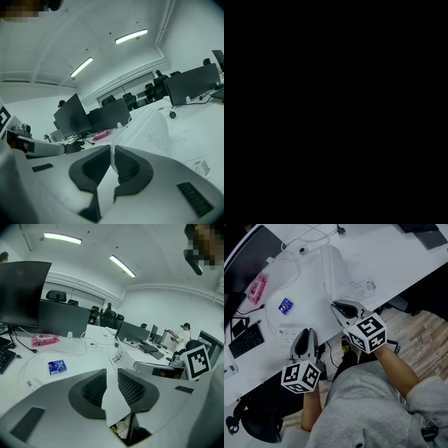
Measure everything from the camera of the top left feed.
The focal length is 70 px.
What's the depth of the spot at [165, 113] in this frame, in m? Answer in a sentence.
Answer: Looking through the camera, the spot at [165, 113] is about 0.45 metres away.
depth from camera for the spot at [85, 106]
[m] Answer in a sentence.
Answer: Looking through the camera, the spot at [85, 106] is about 4.14 metres away.
How far does the spot at [83, 128] lie from the point of view of this shot, in m? Answer in a sentence.
Answer: Along the camera's viewing axis, the spot at [83, 128] is 0.62 metres out.
Which of the two, the spot at [133, 80] or the spot at [97, 102], is further from the camera? Answer in a sentence.
Answer: Checking the spot at [133, 80] against the spot at [97, 102], the farther from the camera turns out to be the spot at [97, 102].
The spot at [161, 58] — depth, in m? Answer in a sentence.
Answer: The camera is separated from the spot at [161, 58] by 2.05 metres.
1.5 metres: is the spot at [127, 77] farther than that from the camera? Yes or no?
Answer: yes
How far is the spot at [83, 128] away from the spot at [161, 58], in m? Answer in a sentence.
Answer: The spot at [83, 128] and the spot at [161, 58] are 3.89 metres apart.
